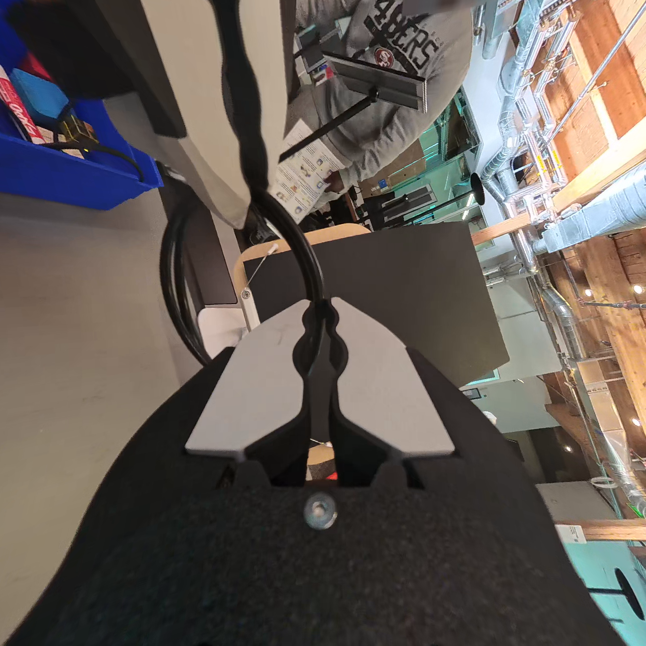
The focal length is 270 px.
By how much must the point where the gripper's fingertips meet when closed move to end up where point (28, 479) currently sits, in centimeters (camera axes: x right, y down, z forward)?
(-26.6, 15.2, 10.2)

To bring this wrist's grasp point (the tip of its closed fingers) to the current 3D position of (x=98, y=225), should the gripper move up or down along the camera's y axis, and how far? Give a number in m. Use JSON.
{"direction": "up", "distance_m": 0.124}

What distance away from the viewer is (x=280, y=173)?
1181mm

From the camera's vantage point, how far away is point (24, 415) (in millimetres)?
256

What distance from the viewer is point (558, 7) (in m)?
2.78

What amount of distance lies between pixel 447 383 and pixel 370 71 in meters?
1.01

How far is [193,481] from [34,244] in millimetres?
402

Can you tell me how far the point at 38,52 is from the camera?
8.5cm

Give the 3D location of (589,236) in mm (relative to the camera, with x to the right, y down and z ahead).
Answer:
(2772, -896, 2814)

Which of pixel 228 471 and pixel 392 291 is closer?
pixel 228 471

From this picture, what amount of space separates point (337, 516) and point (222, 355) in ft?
0.20

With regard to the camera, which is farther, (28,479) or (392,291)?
(392,291)

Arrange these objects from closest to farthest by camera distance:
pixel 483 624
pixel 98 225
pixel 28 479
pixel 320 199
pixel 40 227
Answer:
pixel 483 624, pixel 28 479, pixel 40 227, pixel 98 225, pixel 320 199

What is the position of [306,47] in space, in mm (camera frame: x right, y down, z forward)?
(-111, -1876, 1849)

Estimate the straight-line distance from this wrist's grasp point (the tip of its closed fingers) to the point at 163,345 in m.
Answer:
0.35

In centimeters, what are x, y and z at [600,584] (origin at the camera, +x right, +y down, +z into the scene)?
(448.4, 422.9, 437.6)

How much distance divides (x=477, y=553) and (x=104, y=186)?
17.56 inches

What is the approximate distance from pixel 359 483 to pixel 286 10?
1.462 feet

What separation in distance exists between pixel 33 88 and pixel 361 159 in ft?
3.53

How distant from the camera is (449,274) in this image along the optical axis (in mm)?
489

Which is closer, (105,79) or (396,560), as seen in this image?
(396,560)

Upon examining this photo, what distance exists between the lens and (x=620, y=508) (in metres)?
4.74

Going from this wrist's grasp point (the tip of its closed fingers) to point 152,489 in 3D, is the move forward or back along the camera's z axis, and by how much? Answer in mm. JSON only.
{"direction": "back", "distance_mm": 88}

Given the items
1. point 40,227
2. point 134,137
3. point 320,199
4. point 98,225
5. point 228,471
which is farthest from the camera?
point 320,199

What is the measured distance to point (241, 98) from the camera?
120mm

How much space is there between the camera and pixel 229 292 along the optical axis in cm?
56.4

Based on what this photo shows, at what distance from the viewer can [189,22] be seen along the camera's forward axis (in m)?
0.08
